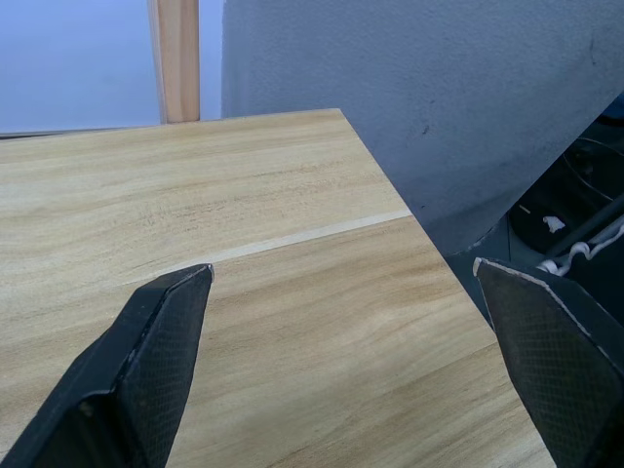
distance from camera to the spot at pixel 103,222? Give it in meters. Depth: 0.177 m.
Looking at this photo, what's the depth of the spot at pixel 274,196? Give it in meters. Looks like 0.210 m.
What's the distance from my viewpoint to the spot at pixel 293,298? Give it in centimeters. About 17.0 cm from the camera.
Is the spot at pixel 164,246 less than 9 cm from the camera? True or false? false
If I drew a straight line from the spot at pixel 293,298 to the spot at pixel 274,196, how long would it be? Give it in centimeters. Roughly 6.5 cm in a straight line.
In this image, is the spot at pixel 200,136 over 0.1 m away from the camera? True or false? true
